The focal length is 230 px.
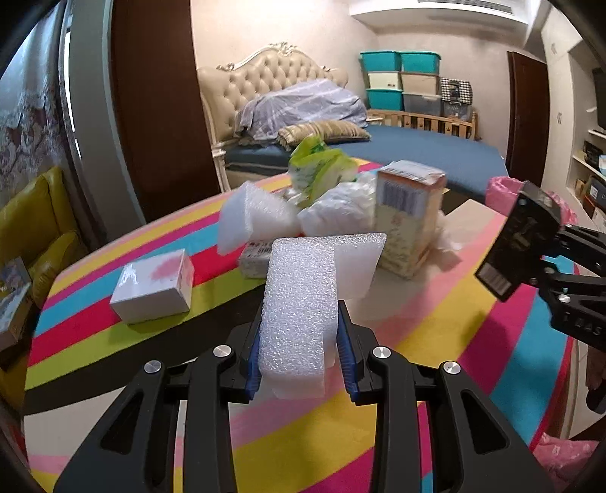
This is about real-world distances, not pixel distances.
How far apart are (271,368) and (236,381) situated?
0.02 m

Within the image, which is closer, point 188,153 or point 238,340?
point 238,340

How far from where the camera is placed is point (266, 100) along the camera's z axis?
57.25 inches

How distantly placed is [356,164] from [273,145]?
4.541 feet

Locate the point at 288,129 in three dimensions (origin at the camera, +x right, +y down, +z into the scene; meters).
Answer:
(-0.108, -0.781, 1.357)

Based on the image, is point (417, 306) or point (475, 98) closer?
point (417, 306)

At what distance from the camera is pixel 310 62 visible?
2.01 meters

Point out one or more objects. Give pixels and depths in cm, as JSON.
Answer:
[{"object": "white foam block", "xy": [299, 303], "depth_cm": 10.6}]

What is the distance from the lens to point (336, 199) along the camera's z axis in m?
0.22

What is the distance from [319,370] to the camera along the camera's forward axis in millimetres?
83

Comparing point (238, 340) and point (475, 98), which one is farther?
point (475, 98)

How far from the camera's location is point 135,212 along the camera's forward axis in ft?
3.90

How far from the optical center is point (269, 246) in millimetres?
240

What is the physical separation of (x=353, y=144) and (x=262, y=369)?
4.795 feet

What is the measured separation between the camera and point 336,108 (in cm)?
174.8

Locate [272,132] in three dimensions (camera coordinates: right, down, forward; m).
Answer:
(-0.233, -0.840, 1.508)

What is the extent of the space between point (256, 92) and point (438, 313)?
7.271ft

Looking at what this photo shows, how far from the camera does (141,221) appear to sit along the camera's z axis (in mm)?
1233
